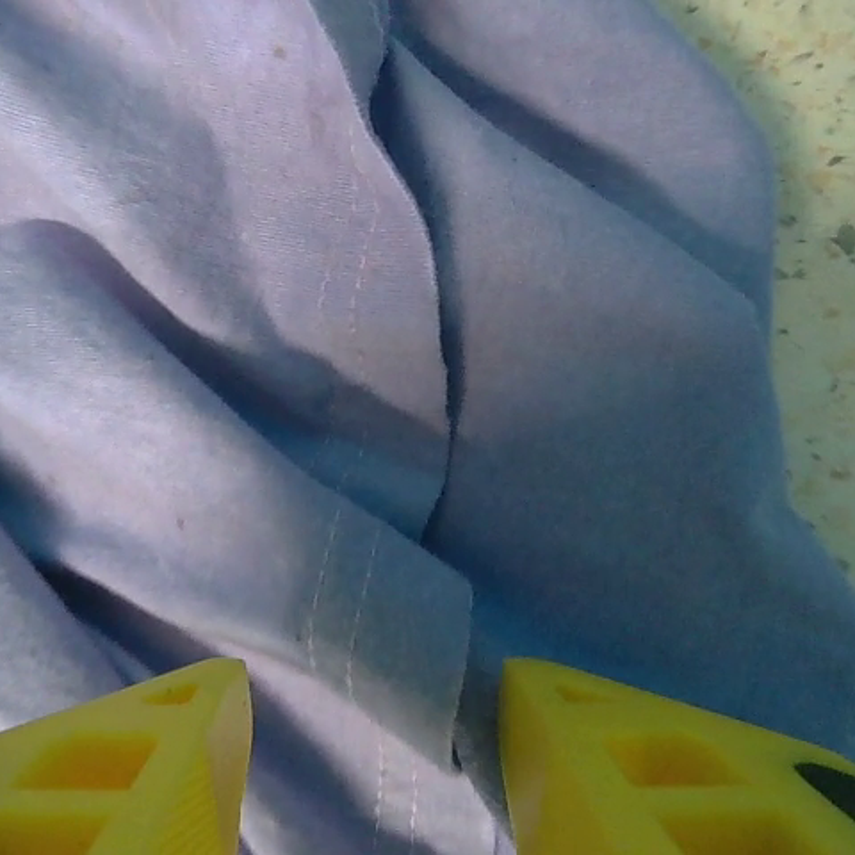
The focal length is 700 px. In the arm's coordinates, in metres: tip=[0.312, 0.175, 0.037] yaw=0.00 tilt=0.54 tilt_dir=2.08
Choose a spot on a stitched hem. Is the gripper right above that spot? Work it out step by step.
Stitched hem: pixel (360, 606)
Going straight down, the gripper lands at: (381, 682)
Offset right in the image ~ -0.003 m
Offset up in the image ~ 0.010 m
Image right, in the arm's axes = (cos(yaw), sin(yaw)) = (cos(0.00), sin(0.00)) = (1.000, 0.000)
Image up, in the arm's axes = (-sin(yaw), cos(yaw)) = (0.000, 1.000)
Move = offset right * image right + offset up * image up = -0.003 * (1.000, 0.000) + 0.010 * (0.000, 1.000) = (-0.003, 0.010) m
Target = tip + move = (0.312, 0.175) + (-0.003, 0.010) = (0.309, 0.185) m
Length of the move = sqrt((-0.003)**2 + 0.010**2) = 0.010 m
Lined up (within 0.02 m)? 0.010 < 0.02, so yes
